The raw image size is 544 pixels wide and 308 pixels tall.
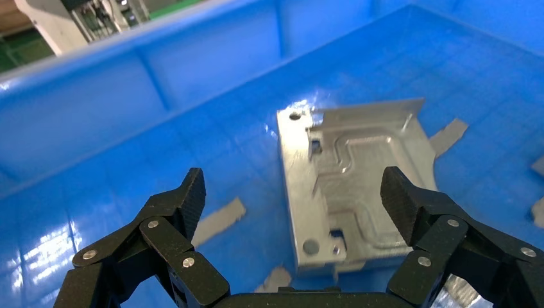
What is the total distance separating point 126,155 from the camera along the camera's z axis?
1.203 feet

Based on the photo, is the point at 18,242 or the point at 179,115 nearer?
the point at 18,242

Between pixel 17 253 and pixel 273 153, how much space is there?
297 mm

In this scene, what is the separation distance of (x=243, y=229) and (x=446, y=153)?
0.813ft

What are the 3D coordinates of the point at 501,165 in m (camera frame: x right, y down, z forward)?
(0.253, 0.009, 0.305)

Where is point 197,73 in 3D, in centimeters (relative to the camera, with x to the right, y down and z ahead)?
(-10.3, -11.6, 38.5)

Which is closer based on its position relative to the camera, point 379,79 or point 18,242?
point 18,242

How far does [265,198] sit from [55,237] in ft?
0.763

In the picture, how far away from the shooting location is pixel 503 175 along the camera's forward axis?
0.298 m

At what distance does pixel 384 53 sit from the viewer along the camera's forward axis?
0.450 metres

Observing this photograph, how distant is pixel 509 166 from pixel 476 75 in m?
0.163

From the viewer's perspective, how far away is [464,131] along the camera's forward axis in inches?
13.33

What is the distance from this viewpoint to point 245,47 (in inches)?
15.79

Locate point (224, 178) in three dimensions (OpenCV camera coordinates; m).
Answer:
(-0.056, 0.024, 0.327)

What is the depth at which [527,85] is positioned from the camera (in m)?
0.376

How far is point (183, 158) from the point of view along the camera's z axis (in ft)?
1.158

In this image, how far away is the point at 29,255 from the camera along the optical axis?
0.291m

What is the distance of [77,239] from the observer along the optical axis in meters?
0.297

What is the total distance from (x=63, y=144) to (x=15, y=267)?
14.2cm

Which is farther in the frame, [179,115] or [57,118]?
[179,115]

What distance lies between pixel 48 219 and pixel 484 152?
507mm
